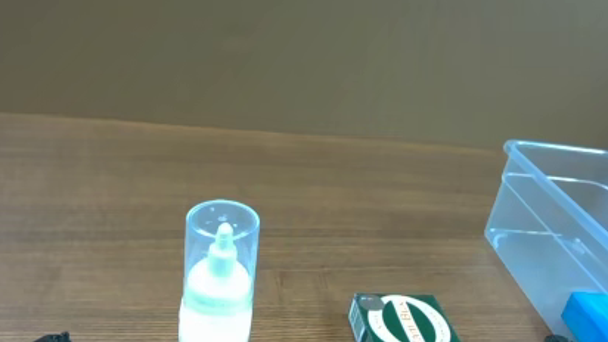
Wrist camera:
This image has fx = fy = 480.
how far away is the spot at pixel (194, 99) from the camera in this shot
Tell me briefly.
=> From where the picture was taken, the spot at pixel (194, 99) is about 59.7cm away.
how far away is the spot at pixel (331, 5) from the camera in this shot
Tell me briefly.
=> From where the picture was taken, the spot at pixel (331, 5) is about 56.9cm away.
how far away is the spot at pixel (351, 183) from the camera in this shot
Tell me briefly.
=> From where the picture was taken, the spot at pixel (351, 183) is about 53.8cm away.
